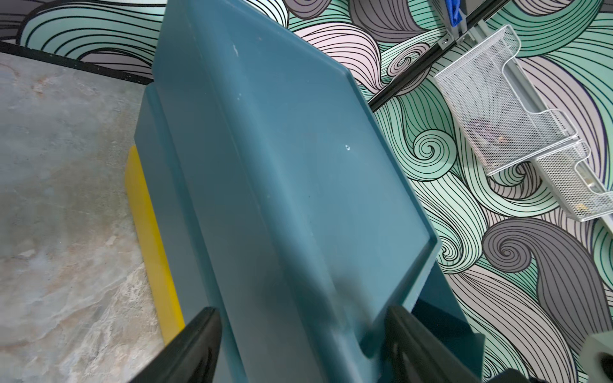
Query: Give me the range from the camera to point (x=507, y=35). Measure in inches. Format: JSON
Result: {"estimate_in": 19.2}
Query: depth from camera for point (x=356, y=351)
Measure in inches. Format: JSON
Result: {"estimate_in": 3.5}
Query: What is the distance between the camera and the chest near (x=282, y=149)? Measure in inches. Format: JSON
Result: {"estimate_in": 4.5}
Query: Find out if point (x=224, y=99) is farther than 10 inches from the camera
Format: JSON
Result: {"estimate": false}
Query: Depth reading at point (x=325, y=256)? Measure in inches. Format: JSON
Result: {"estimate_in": 4.1}
